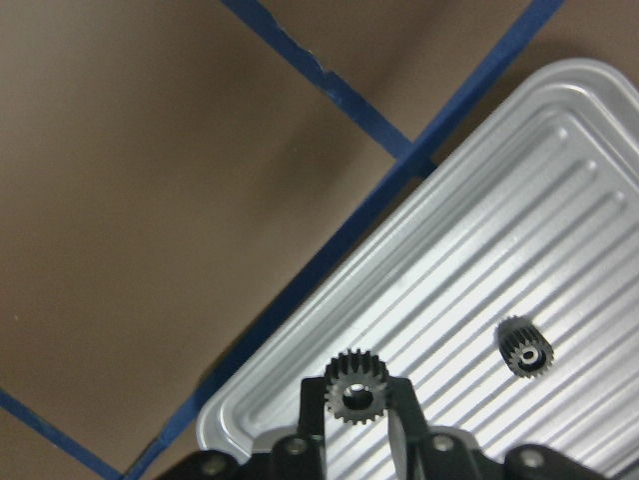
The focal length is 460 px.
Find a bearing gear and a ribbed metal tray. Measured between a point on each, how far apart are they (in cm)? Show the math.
Bearing gear: at (355, 375), depth ≈ 14.9 cm
Ribbed metal tray: at (522, 227), depth ≈ 20.9 cm
Difference across the image ≈ 9.3 cm
Depth difference = 20.9 - 14.9 = 6.0 cm
Total distance = √(difference across the image² + depth difference²) = √(9.3² + 6.0²) = 11.1 cm
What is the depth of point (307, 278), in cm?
22.7
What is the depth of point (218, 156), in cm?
21.5
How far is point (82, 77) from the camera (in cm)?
21.0
